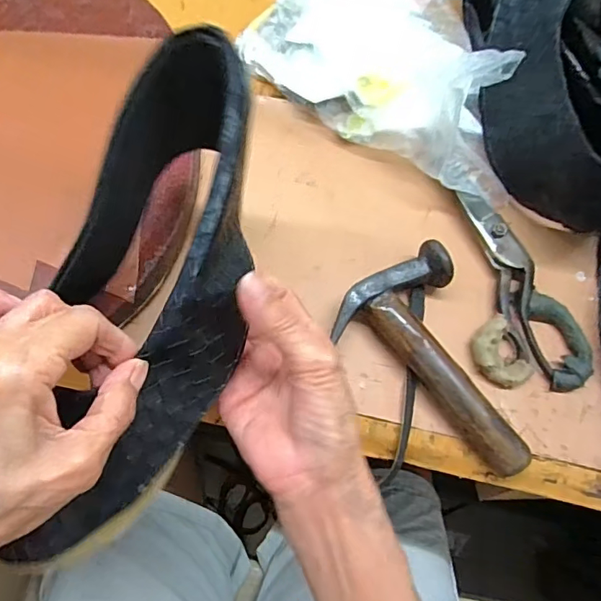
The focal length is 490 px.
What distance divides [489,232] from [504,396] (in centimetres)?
11.6

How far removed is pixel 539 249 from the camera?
0.397 m

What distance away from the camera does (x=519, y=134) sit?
1.249 ft

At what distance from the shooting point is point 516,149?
0.382m

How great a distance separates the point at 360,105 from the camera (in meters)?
0.386

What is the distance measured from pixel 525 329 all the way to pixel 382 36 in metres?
0.251

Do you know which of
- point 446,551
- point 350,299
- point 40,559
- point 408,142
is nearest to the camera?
point 40,559

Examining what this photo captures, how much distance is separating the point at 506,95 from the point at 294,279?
20.5cm

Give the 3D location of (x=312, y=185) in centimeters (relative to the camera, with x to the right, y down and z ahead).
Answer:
(0.6, -8.5, 39.2)

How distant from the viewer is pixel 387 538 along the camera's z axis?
238mm

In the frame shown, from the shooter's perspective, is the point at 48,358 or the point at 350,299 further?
the point at 350,299

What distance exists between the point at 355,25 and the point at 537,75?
0.469 ft

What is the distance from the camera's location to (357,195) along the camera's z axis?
392mm

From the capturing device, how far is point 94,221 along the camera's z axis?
249mm

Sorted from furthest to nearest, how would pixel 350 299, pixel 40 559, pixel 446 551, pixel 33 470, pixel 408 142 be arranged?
1. pixel 446 551
2. pixel 408 142
3. pixel 350 299
4. pixel 40 559
5. pixel 33 470

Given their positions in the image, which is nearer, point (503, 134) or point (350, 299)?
point (350, 299)

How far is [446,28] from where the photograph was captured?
1.416 ft

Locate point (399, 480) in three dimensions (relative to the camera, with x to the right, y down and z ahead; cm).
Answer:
(10.1, 19.0, 50.7)

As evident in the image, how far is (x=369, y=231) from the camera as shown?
380 millimetres

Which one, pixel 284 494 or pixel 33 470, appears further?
pixel 284 494

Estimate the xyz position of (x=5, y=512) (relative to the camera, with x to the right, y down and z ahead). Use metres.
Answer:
(-0.110, 0.079, 0.164)

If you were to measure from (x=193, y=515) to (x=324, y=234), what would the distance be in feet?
1.000

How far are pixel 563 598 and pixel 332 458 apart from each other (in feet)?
3.691
